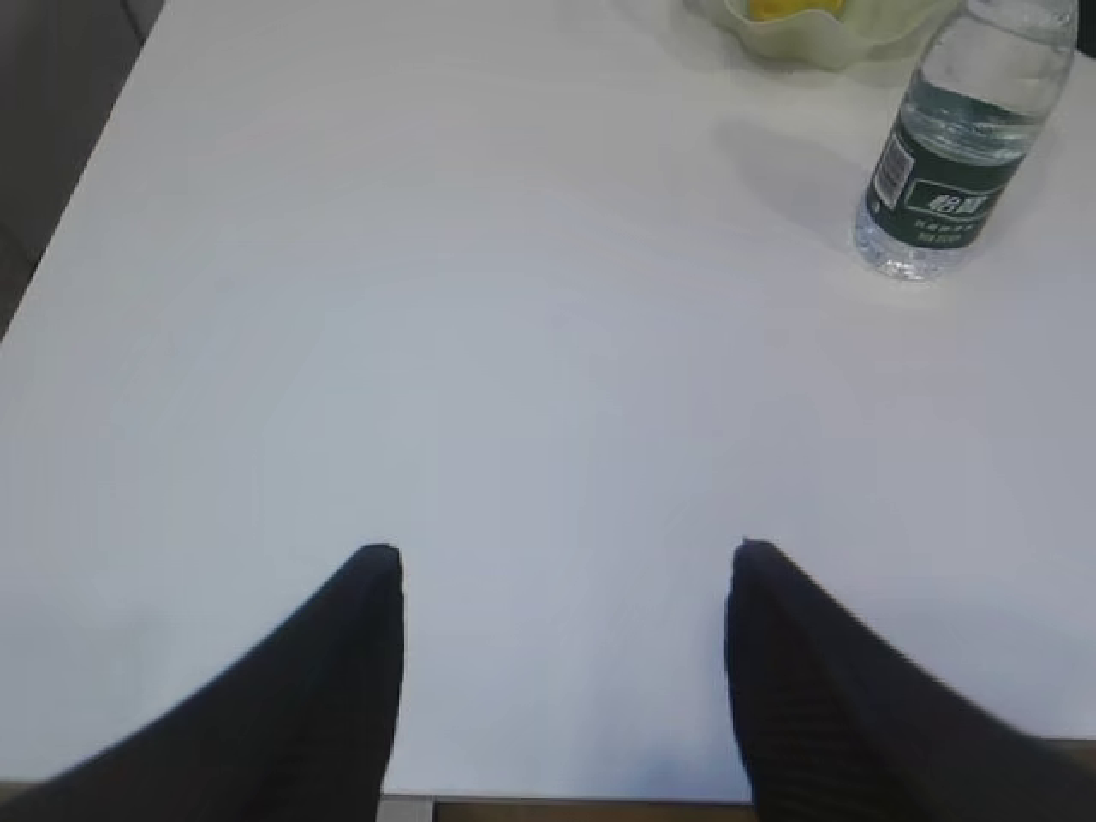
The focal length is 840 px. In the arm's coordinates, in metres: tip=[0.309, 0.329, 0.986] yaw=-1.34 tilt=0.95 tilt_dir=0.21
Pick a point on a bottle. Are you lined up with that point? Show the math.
Bottle: at (990, 72)
Spot straight below the gripper: (540, 807)
Gap right in the image ≈ 0.177 m
Gap up in the image ≈ 0.255 m
Image right, in the arm's axes = (cos(yaw), sin(yaw)) = (cos(-1.34), sin(-1.34)) = (0.229, -0.973)
Image up, in the arm's axes = (-sin(yaw), cos(yaw)) = (0.973, 0.229)
Move = gap right * image right + gap up * image up = 0.177 * (0.229, -0.973) + 0.255 * (0.973, 0.229) = (0.289, -0.114) m
Goal = tip + move = (0.309, 0.329) + (0.289, -0.114) = (0.598, 0.215) m
Distance to move = sqrt(0.289^2 + (-0.114)^2) = 0.311 m
Lined up (within 0.02 m)? 0.311 >= 0.02, so no
